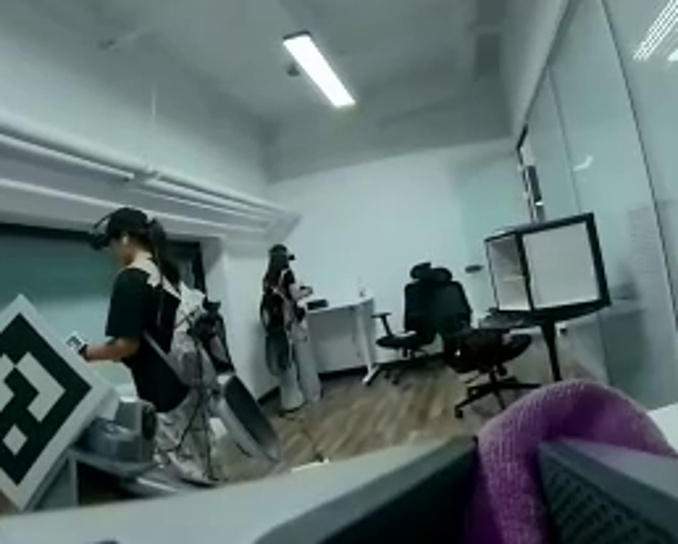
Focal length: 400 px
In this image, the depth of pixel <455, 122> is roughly 4.38 meters.
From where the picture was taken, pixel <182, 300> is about 1.66 meters away.
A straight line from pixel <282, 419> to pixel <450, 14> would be 4.06 meters long.
